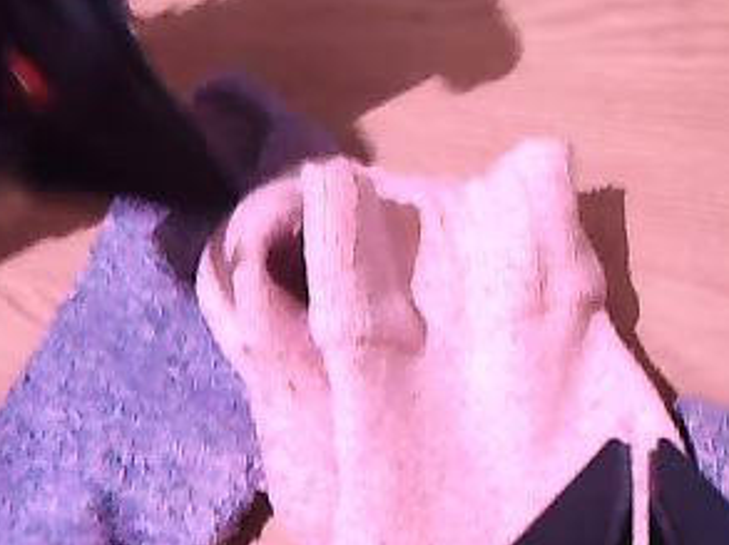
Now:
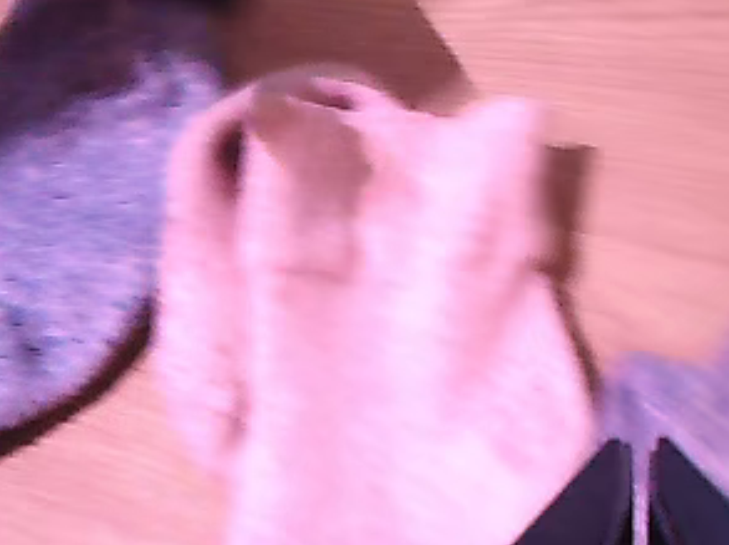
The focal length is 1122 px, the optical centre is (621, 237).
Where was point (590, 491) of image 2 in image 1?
on the gripper
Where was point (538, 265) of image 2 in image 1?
[594, 301]
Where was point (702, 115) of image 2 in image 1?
out of view
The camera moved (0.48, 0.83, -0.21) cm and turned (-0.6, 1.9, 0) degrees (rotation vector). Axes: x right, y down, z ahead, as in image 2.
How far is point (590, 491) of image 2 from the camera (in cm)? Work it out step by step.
Match in image 1: it moves with the camera, so can't triangulate
Estimated depth ≈ 11.4 cm
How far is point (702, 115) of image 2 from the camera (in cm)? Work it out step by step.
Match in image 1: out of view, so can't triangulate
Estimated depth ≈ 38.0 cm
